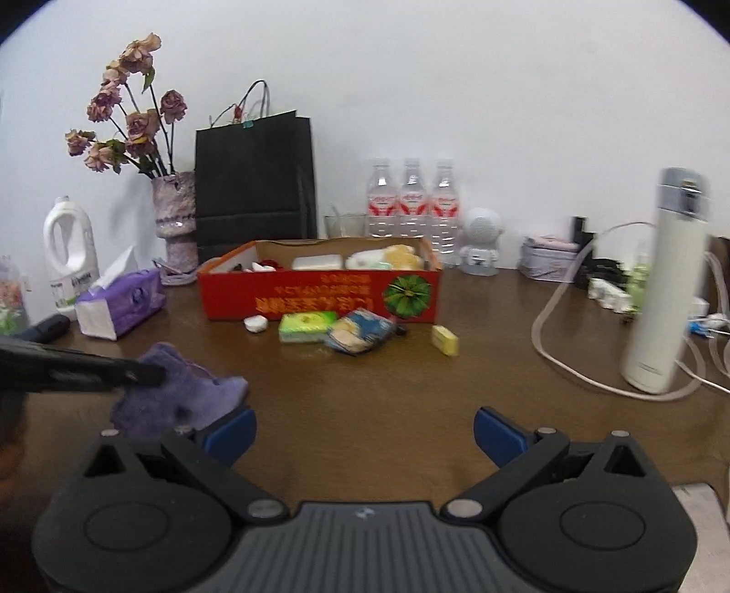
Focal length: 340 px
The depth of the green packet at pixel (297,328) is 37.5 cm.
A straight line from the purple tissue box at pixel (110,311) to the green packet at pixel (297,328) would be 28.1 cm long.
